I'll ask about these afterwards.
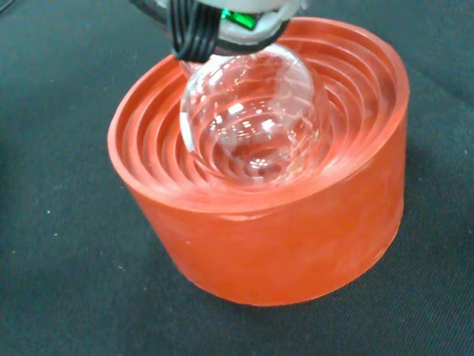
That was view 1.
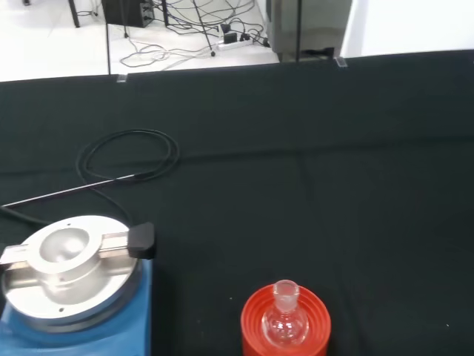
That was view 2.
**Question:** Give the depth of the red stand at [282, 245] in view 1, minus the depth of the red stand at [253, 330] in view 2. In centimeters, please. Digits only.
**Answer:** -36.4

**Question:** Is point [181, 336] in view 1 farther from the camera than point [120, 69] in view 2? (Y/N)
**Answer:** N.

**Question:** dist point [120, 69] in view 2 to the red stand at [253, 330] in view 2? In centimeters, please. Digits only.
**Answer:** 235.9

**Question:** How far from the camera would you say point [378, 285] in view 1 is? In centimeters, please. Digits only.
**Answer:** 14.4

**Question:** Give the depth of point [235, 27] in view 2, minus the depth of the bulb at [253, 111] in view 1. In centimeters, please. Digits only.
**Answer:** 288.6

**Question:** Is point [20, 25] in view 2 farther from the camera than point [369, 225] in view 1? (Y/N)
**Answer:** Y.

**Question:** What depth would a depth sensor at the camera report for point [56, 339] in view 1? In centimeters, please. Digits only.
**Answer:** 15.7

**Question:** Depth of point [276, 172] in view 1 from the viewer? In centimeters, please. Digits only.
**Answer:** 14.1

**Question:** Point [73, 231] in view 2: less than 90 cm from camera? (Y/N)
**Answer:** Y.

